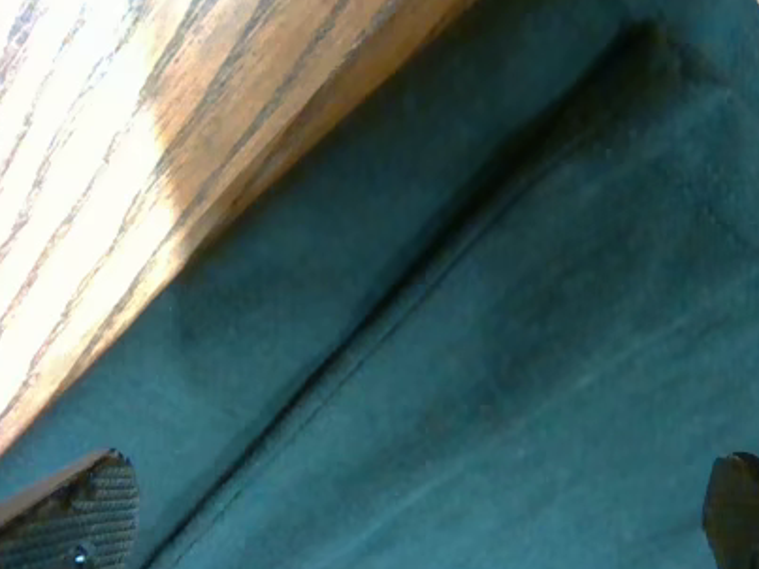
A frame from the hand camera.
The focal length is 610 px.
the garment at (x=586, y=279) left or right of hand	right
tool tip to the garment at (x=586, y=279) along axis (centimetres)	6.9
